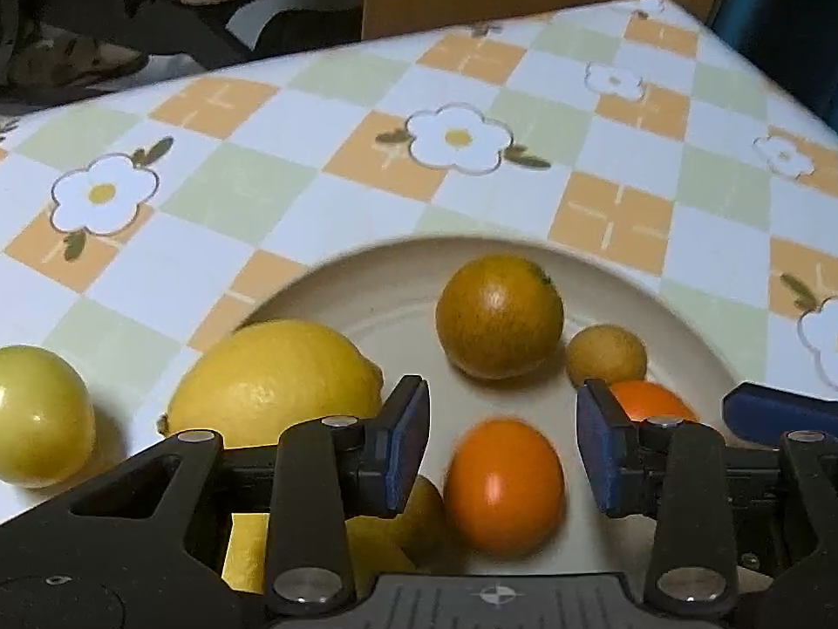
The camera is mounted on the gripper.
- Which way, up or down in the image, would the pale green round fruit located at column 29, row 414 have to slide to end up at the round cream ceramic plate located at column 647, row 315?
= up
- where is the small tan round fruit located at column 607, row 355 relative to the pale green round fruit located at column 29, row 414 in camera left/right, up/down, forward/back terms? [millimeters] Count right and down and forward as positive.
= [176, -12, 66]
- width of the bright orange mandarin located at column 504, row 487 more than 57mm? Reply YES or NO.
= NO.
- Where is the round cream ceramic plate located at column 647, row 315 relative to the large yellow lemon located at column 274, row 386 in the image, left or right?
= right
- Which horizontal direction does the dull green-orange round citrus located at column 499, row 317 take toward the pale green round fruit located at column 29, row 414 in this image, right or left?
= left
